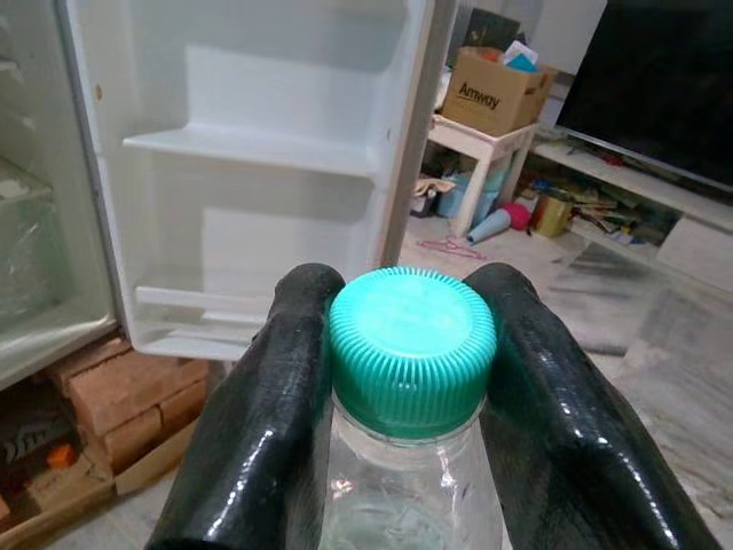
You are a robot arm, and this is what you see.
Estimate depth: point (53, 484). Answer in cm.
It's about 82.8cm away.
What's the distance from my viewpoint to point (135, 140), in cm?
The depth is 55.3cm.
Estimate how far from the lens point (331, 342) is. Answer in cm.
Its depth is about 7.7cm.
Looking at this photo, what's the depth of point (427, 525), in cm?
Close to 10.1cm.
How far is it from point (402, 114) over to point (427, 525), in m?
The distance is about 0.481m.
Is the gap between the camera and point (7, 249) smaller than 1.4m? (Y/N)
Y
